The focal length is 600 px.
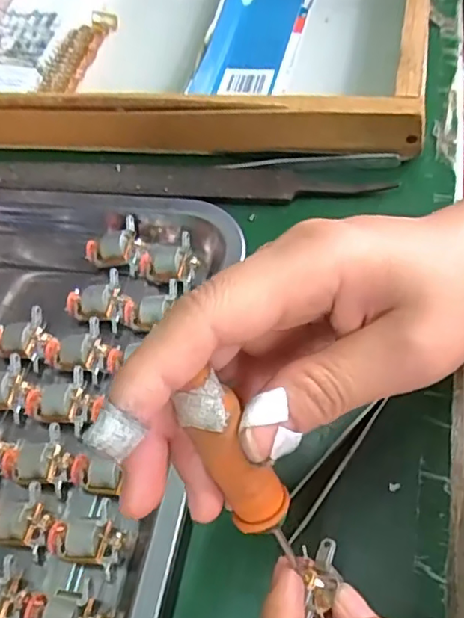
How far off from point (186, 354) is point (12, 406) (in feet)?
0.606

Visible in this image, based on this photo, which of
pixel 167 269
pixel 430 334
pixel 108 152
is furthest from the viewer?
pixel 108 152

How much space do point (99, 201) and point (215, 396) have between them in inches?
9.17

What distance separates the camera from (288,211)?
356mm

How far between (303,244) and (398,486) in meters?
0.149

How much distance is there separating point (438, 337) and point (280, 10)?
398mm

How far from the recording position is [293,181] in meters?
0.362

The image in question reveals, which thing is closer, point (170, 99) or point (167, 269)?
point (167, 269)

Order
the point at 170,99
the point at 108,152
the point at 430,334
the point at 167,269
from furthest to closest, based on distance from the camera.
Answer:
the point at 108,152 → the point at 170,99 → the point at 167,269 → the point at 430,334

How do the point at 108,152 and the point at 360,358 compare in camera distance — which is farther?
the point at 108,152

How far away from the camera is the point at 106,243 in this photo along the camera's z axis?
0.346 m

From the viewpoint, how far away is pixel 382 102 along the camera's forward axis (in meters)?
0.342

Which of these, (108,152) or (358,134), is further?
(108,152)

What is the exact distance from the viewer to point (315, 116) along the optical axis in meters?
0.351

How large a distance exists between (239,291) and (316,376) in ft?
0.115

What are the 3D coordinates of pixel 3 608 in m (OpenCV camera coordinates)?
(-0.094, 0.124, 0.245)

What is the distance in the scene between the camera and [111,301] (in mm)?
323

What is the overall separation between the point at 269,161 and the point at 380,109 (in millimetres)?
72

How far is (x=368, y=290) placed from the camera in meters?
0.162

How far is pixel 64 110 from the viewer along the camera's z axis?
38.8cm

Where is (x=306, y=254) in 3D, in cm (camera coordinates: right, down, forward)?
(2.0, -1.4, 15.8)

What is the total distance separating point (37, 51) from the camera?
446 mm

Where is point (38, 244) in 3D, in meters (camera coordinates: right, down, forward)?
(-0.119, -0.039, 0.377)
